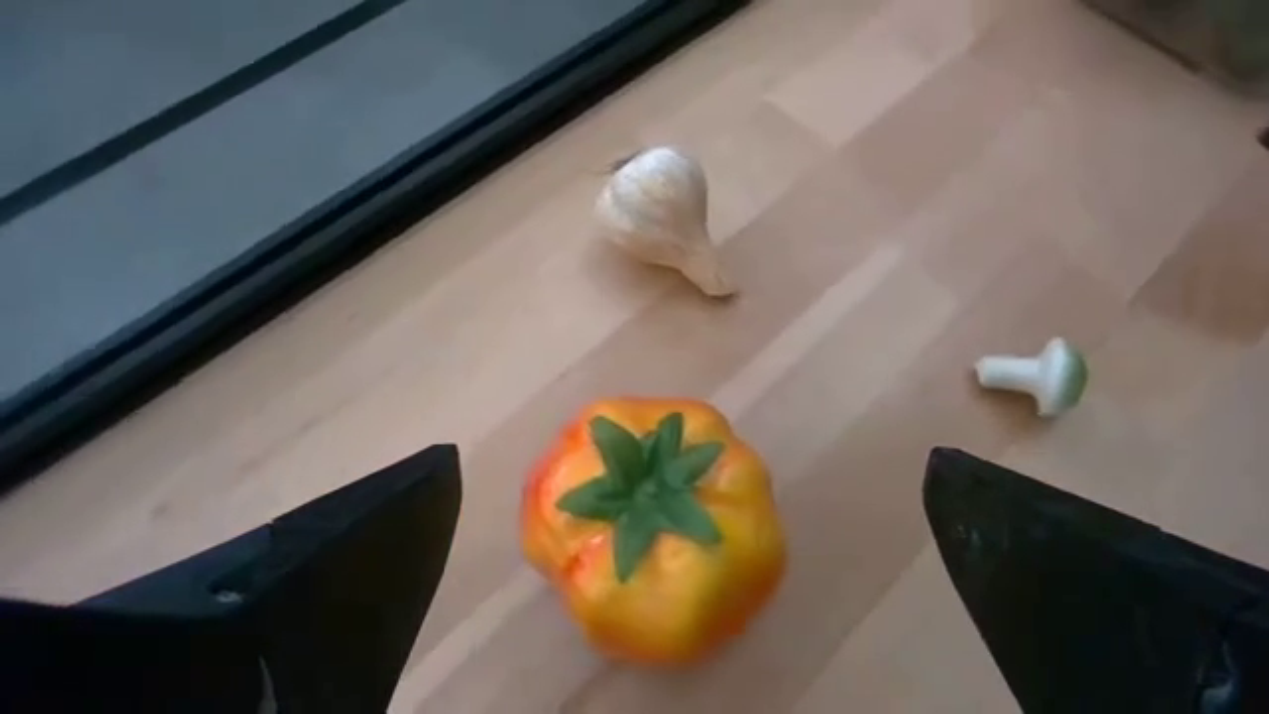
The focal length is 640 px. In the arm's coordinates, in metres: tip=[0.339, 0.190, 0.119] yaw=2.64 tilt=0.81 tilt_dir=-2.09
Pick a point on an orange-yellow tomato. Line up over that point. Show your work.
Orange-yellow tomato: pixel (653, 524)
Going straight down, the gripper lands at: (676, 548)
Error right in the image: about -0.007 m
Error up in the image: about 0.006 m
Image right, in the arm's axes = (cos(yaw), sin(yaw)) = (cos(2.64), sin(2.64)) = (-0.877, 0.481)
Image up, in the arm's axes = (-sin(yaw), cos(yaw)) = (-0.481, -0.877)
Move = error right * image right + error up * image up = -0.007 * (-0.877, 0.481) + 0.006 * (-0.481, -0.877) = (0.003, -0.009) m
Target = tip + move = (0.339, 0.190) + (0.003, -0.009) = (0.342, 0.181) m
Distance to move = sqrt(0.003^2 + (-0.009)^2) = 0.009 m
Lined up already (within 0.02 m)? 0.009 < 0.02, so yes
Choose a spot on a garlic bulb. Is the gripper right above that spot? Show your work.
Garlic bulb: pixel (665, 205)
Going straight down, the gripper lands at: (676, 548)
Error right in the image: about 0.000 m
Error up in the image: about 0.129 m
Image right, in the arm's axes = (cos(yaw), sin(yaw)) = (cos(2.64), sin(2.64)) = (-0.877, 0.481)
Image up, in the arm's axes = (-sin(yaw), cos(yaw)) = (-0.481, -0.877)
Move = error right * image right + error up * image up = 0.000 * (-0.877, 0.481) + 0.129 * (-0.481, -0.877) = (-0.062, -0.113) m
Target = tip + move = (0.339, 0.190) + (-0.062, -0.113) = (0.277, 0.077) m
Distance to move = sqrt((-0.062)^2 + (-0.113)^2) = 0.129 m
Lined up (within 0.02 m)? 0.129 >= 0.02, so no
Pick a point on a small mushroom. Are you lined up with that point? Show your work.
Small mushroom: pixel (1036, 371)
Going straight down, the gripper lands at: (676, 548)
Error right in the image: about 0.140 m
Error up in the image: about 0.072 m
Image right, in the arm's axes = (cos(yaw), sin(yaw)) = (cos(2.64), sin(2.64)) = (-0.877, 0.481)
Image up, in the arm's axes = (-sin(yaw), cos(yaw)) = (-0.481, -0.877)
Move = error right * image right + error up * image up = 0.140 * (-0.877, 0.481) + 0.072 * (-0.481, -0.877) = (-0.157, 0.004) m
Target = tip + move = (0.339, 0.190) + (-0.157, 0.004) = (0.182, 0.194) m
Distance to move = sqrt((-0.157)^2 + 0.004^2) = 0.157 m
Lined up (within 0.02 m)? 0.157 >= 0.02, so no
